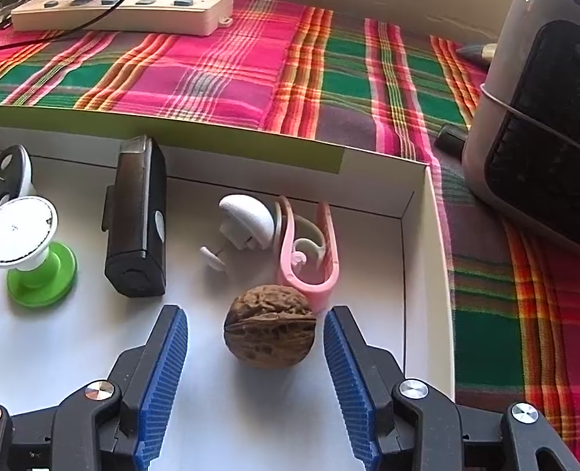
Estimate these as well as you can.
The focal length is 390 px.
### If I'm looking through this camera, how far away is the white box at (428, 238)? Report lengths in m.
0.141

### distance from camera to the smooth walnut at (269, 326)? Report lengths in m.
0.117

### Give me the range from the camera to the plaid tabletop at (243, 61). Report lengths in m.
0.274

### How far away does point (492, 242) sit from the point where this was shot? Report lengths in m.
0.183

### Is point (245, 94) farther from the camera than point (496, 15), or is it the other way around?
point (496, 15)

### Point (486, 369) is how far from the camera? Report lengths in m.
0.139

### what depth is point (313, 278) at
Report lengths in m.
0.140

### Now determine: point (339, 194) or point (187, 95), which is farther from the camera?
point (187, 95)

